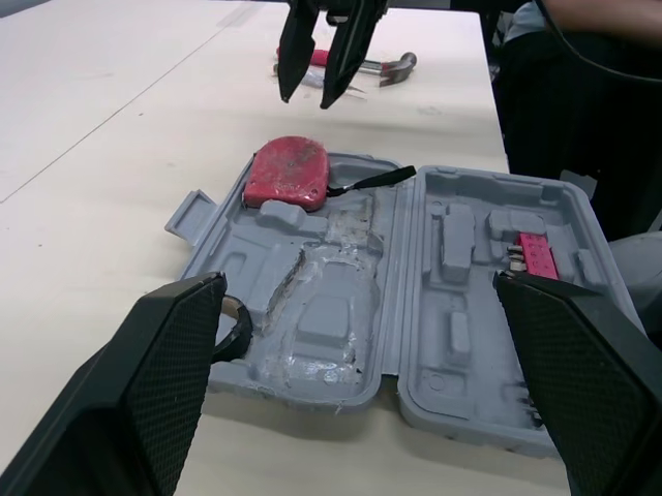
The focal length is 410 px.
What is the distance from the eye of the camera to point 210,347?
3.64 inches

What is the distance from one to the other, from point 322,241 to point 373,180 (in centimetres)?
6.6

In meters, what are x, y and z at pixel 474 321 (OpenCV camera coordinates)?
(0.084, 0.040, 0.232)

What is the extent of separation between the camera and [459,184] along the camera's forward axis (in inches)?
11.97

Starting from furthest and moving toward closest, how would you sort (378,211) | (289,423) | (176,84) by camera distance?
(176,84), (378,211), (289,423)

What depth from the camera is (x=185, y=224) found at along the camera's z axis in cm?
25.6

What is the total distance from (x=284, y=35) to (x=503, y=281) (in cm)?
24.3

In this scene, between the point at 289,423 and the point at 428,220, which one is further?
the point at 428,220

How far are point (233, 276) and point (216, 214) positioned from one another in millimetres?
49

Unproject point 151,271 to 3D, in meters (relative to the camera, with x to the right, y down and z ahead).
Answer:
(-0.112, 0.012, 0.263)

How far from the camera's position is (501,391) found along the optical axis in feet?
0.662

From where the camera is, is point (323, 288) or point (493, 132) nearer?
point (323, 288)

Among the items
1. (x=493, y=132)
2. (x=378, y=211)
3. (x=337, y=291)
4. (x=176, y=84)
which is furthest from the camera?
(x=176, y=84)

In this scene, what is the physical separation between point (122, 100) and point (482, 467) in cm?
47.4

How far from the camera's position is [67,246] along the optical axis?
281 mm

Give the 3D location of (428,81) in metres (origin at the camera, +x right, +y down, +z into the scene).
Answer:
(0.120, -0.202, 0.479)

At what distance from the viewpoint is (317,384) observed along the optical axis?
20.4 cm

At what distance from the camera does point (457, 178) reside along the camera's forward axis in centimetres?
30.2

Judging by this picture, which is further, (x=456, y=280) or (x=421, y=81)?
(x=421, y=81)

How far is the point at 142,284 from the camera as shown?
25.5 centimetres

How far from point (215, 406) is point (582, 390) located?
0.558 ft

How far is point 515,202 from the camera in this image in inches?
11.78
